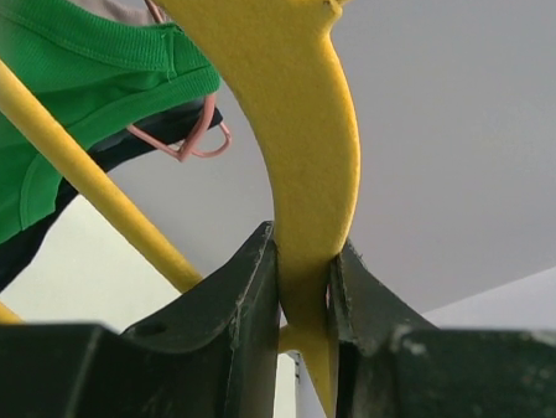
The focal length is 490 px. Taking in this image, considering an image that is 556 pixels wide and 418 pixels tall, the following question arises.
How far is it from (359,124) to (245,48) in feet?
2.08

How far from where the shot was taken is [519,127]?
699 millimetres

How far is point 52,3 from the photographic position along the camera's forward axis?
0.24m

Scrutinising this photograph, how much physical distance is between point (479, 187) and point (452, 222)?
0.09 m

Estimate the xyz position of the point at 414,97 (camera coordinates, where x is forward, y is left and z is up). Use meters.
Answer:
(0.674, -0.194, 0.159)

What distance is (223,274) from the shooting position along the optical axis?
10.2 cm

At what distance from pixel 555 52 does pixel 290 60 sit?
25.95 inches

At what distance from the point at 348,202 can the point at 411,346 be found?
0.08 m

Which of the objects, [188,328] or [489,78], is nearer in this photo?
[188,328]

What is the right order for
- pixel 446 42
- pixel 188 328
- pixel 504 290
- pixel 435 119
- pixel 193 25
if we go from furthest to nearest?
pixel 504 290, pixel 435 119, pixel 446 42, pixel 193 25, pixel 188 328

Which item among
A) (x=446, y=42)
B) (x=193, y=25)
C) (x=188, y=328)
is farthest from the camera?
(x=446, y=42)

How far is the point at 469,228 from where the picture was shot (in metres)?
0.86

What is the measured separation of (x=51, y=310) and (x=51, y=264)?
62mm

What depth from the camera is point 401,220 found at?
85.6cm

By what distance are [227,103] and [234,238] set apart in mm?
291

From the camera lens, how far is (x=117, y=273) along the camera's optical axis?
0.77 meters

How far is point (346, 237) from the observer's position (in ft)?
0.39

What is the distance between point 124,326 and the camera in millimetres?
744

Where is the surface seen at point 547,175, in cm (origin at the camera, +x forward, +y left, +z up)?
(76.5, -44.7, 5.5)

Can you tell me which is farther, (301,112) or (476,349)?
(301,112)

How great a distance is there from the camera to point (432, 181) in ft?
2.58

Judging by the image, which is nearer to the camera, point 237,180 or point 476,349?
point 476,349

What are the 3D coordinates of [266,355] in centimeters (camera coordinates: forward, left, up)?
(10.4, 0.2, -3.0)
